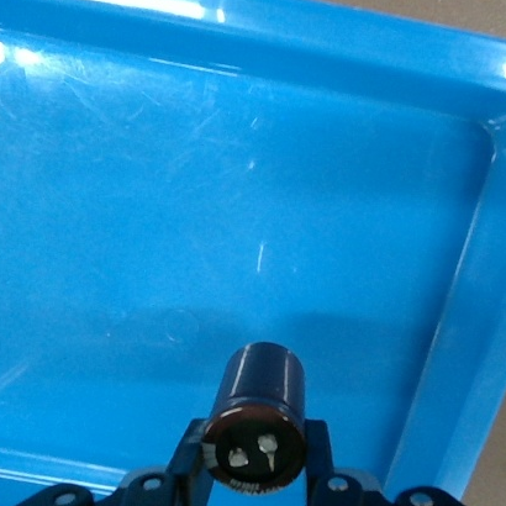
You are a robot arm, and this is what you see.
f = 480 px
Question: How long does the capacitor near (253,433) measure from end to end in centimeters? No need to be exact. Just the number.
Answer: 5

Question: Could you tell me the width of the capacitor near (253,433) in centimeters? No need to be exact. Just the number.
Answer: 3

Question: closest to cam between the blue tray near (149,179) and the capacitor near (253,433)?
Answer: capacitor

